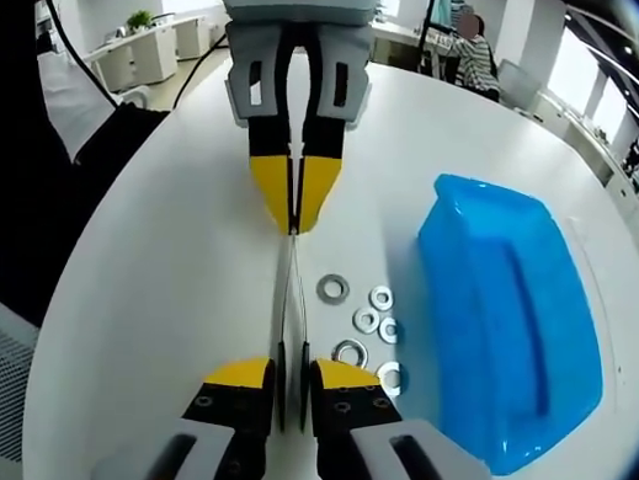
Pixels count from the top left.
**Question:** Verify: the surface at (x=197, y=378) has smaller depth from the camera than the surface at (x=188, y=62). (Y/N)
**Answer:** Y.

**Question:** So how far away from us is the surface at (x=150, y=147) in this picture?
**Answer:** 0.22 metres.

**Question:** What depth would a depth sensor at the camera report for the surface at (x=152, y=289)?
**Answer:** 0.13 metres.

